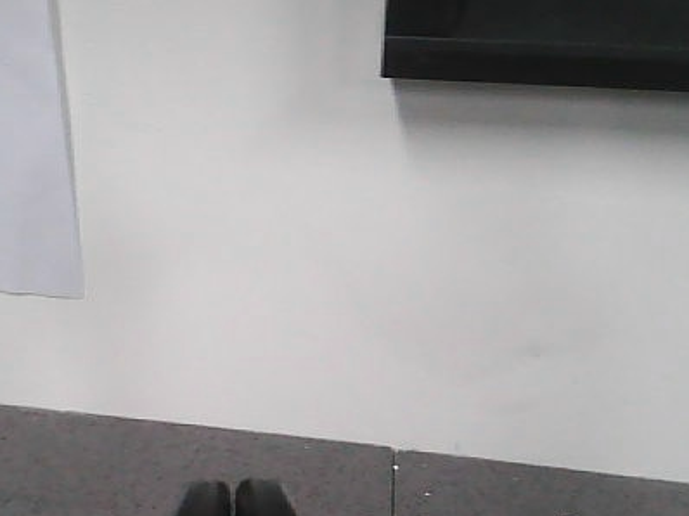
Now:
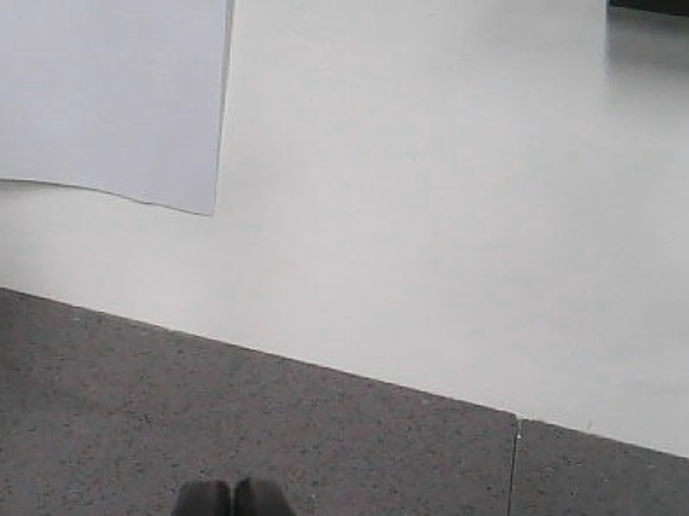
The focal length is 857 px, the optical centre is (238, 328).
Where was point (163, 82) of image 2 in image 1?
[21, 180]
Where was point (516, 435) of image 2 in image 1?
[393, 466]
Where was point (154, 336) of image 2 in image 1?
[46, 420]
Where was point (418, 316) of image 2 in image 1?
[288, 367]
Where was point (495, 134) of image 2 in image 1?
[326, 195]
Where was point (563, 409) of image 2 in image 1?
[432, 436]
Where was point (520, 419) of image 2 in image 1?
[396, 451]
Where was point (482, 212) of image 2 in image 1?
[327, 265]
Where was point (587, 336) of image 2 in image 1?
[439, 366]
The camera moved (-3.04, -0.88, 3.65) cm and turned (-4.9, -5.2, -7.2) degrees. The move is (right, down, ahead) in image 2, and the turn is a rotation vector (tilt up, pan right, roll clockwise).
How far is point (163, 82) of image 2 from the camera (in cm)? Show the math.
In image 1: (21, 180)
Lens distortion: small
Corrected for the turn = (21, 180) rotated by (4.9, 5.2, 7.2) degrees = (123, 85)
Disparity in x = 123 - 163 = -40 px
Pixels from centre = 123 - 238 = -115 px
Depth = (focal length * move right - pixels from centre * move ahead) / disparity = (857 * (-3.04) - (-115) * 3.65) / (-40) = (-2605.28 - (-419.75)) / (-40) = -2185.53 / (-40) = 54.6 cm
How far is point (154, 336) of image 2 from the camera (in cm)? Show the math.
In image 1: (46, 420)
Lens distortion: small
Corrected for the turn = (46, 420) rotated by (4.9, 5.2, 7.2) degrees = (122, 326)
Disparity in x = 122 - 154 = -32 px
Pixels from centre = 122 - 238 = -116 px
Depth = (focal length * move right - pixels from centre * move ahead) / disparity = (857 * (-3.04) - (-116) * 3.65) / (-32) = (-2605.28 - (-423.4)) / (-32) = -2181.88 / (-32) = 68.2 cm
